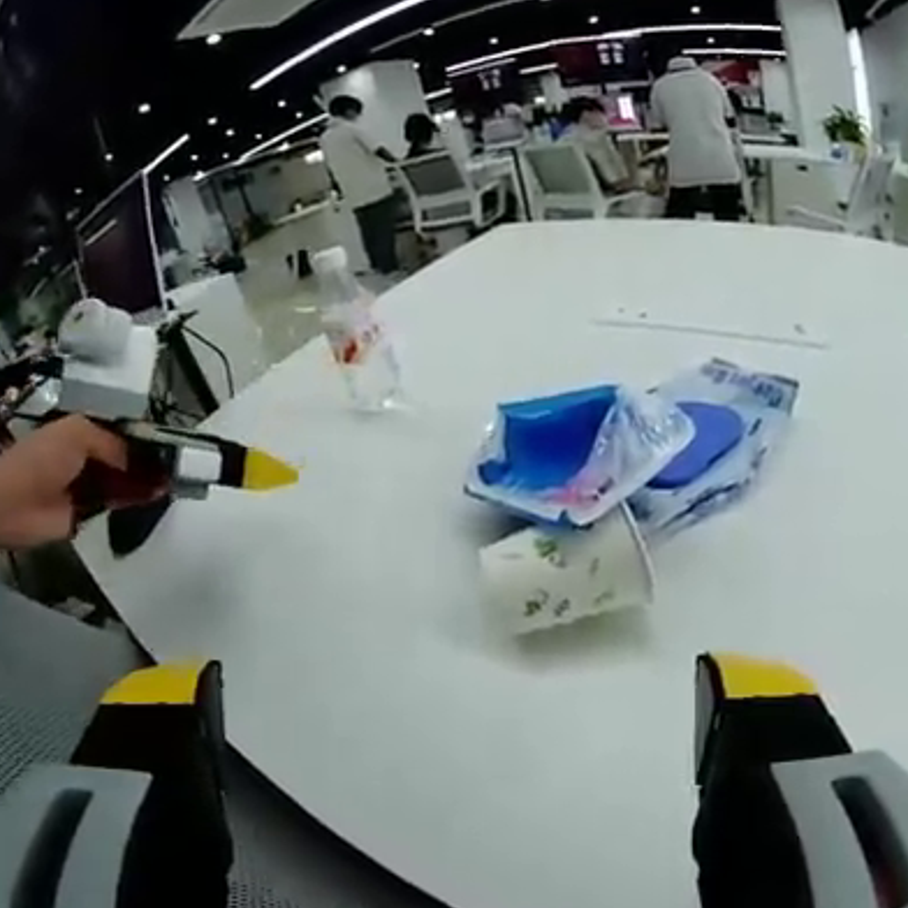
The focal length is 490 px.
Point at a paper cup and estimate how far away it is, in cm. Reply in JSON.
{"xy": [547, 580], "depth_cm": 23.3}
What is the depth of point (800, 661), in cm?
19.5
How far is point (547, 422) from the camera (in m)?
0.288
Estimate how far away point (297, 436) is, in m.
0.514
